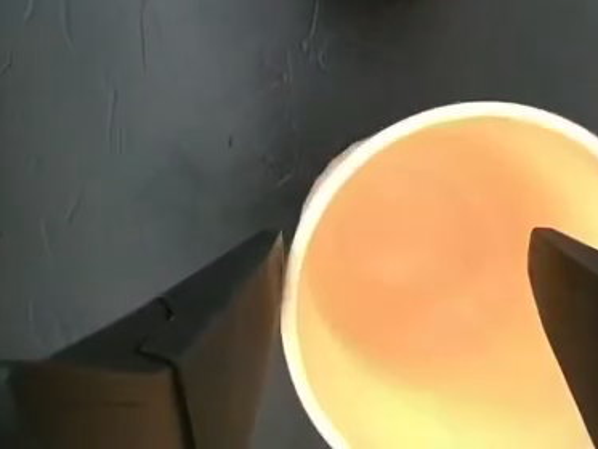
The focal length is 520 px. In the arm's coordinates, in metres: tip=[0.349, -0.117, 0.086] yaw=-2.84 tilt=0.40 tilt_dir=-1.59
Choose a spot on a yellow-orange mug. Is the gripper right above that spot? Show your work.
Yellow-orange mug: at (472, 257)
Going straight down, the gripper lands at: (368, 229)
Offset right in the image: about 0.035 m
Offset up in the image: about -0.010 m
Image right, in the arm's axes = (cos(yaw), sin(yaw)) = (cos(-2.84), sin(-2.84)) = (-0.955, -0.297)
Image up, in the arm's axes = (-sin(yaw), cos(yaw)) = (0.297, -0.955)
Move = offset right * image right + offset up * image up = 0.035 * (-0.955, -0.297) + (-0.010) * (0.297, -0.955) = (-0.036, -0.001) m
Target = tip + move = (0.349, -0.117) + (-0.036, -0.001) = (0.313, -0.118) m
Distance to move = sqrt((-0.036)^2 + (-0.001)^2) = 0.036 m
Lined up (within 0.02 m)? 0.036 >= 0.02, so no
